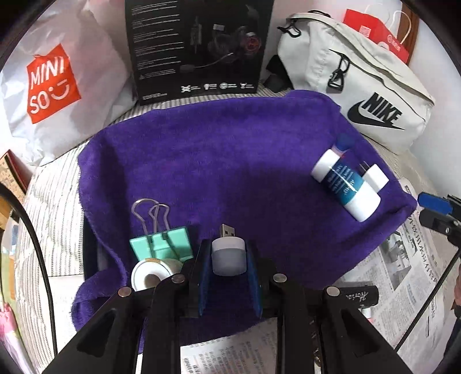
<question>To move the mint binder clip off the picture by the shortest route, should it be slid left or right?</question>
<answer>left</answer>
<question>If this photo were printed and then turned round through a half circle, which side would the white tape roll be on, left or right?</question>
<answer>right</answer>
